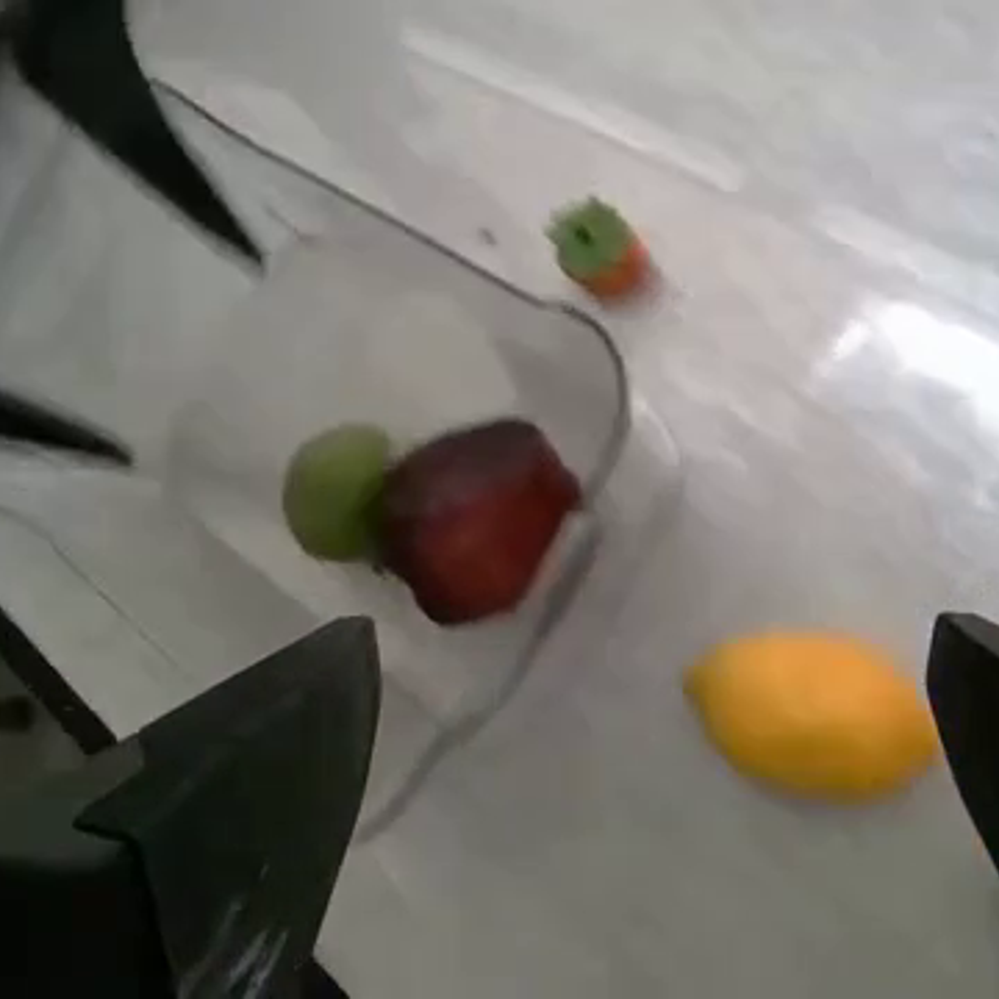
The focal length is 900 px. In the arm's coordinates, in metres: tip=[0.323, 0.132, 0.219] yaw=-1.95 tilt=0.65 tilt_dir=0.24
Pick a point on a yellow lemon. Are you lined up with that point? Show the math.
Yellow lemon: pixel (817, 717)
Going straight down, the gripper lands at: (847, 650)
Gap right in the image ≈ -0.008 m
Gap up in the image ≈ -0.020 m
Image right, in the arm's axes = (cos(yaw), sin(yaw)) = (cos(-1.95), sin(-1.95)) = (-0.370, -0.929)
Image up, in the arm's axes = (-sin(yaw), cos(yaw)) = (0.929, -0.370)
Move = gap right × image right + gap up × image up = -0.008 × (-0.370, -0.929) + (-0.020) × (0.929, -0.370) = (-0.016, 0.015) m
Goal = tip + move = (0.323, 0.132) + (-0.016, 0.015) = (0.307, 0.147) m
Length of the move = √((-0.016)² + 0.015²) = 0.022 m
Lined up (within 0.02 m)? 0.022 ≥ 0.02, so no
